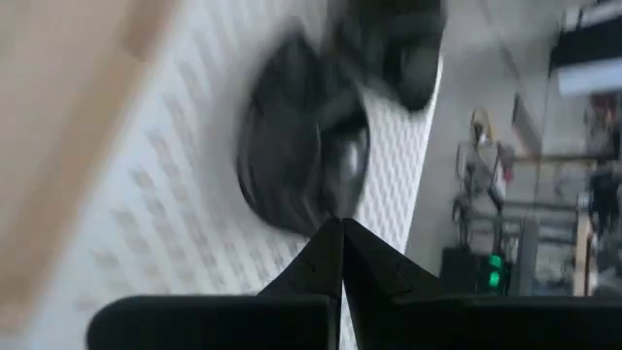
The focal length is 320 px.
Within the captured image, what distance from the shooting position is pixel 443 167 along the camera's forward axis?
250.6cm

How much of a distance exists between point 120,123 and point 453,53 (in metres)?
2.928

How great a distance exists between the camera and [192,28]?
137mm

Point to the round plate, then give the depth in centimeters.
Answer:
[303, 159], 15.2 centimeters

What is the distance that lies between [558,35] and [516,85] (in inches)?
78.30

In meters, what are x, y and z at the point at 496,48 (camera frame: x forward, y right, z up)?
(3.230, 1.907, 1.316)

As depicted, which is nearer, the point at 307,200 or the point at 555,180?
the point at 307,200

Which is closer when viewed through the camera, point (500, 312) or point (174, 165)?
point (500, 312)

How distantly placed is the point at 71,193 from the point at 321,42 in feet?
0.650

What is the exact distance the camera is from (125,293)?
12.0 cm

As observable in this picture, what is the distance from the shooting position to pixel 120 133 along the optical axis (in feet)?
0.396

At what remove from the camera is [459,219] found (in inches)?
107.10

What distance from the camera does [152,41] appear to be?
0.253 meters

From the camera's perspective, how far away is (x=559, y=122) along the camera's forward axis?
171.98 inches

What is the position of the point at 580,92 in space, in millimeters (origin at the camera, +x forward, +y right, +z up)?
(4365, 3757, 1158)

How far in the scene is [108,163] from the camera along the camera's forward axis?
117 mm

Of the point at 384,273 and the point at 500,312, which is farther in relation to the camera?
the point at 384,273

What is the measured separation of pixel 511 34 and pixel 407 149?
14.043 feet
